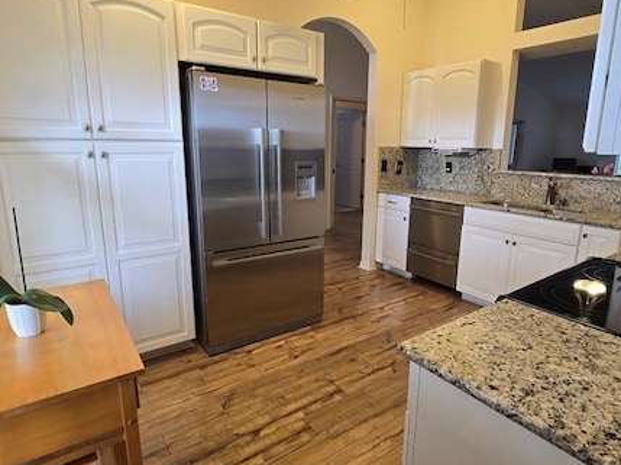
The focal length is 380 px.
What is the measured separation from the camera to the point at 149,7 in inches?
84.2

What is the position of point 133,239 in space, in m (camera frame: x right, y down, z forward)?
(-1.06, 0.04, 2.33)

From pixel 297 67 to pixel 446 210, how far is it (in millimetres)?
1862

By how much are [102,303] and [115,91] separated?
4.09 ft

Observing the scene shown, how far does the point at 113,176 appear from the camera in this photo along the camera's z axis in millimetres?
2197

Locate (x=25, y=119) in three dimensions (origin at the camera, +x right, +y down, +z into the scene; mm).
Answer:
(-1431, -572, 1950)

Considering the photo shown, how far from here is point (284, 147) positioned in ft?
8.48

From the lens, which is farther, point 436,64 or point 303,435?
point 436,64

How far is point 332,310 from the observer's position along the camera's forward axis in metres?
3.30

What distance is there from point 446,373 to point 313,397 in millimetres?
1521

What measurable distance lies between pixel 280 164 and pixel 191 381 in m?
1.48

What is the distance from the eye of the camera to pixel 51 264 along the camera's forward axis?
2113 mm

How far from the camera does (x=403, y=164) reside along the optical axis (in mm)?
4248

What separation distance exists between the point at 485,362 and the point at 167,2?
7.98ft

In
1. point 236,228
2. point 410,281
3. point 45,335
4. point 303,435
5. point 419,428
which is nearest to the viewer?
point 419,428

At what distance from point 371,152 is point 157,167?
2.43m

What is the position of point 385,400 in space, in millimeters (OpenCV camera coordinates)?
(434, 952, 2167)

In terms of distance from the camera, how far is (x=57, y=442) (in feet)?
3.60

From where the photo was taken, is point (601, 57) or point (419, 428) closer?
point (601, 57)

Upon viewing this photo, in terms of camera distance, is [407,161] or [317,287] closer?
[317,287]

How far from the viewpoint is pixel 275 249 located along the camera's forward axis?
8.98 ft

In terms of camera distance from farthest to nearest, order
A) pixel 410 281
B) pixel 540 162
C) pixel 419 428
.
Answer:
1. pixel 540 162
2. pixel 410 281
3. pixel 419 428

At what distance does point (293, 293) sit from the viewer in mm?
2889
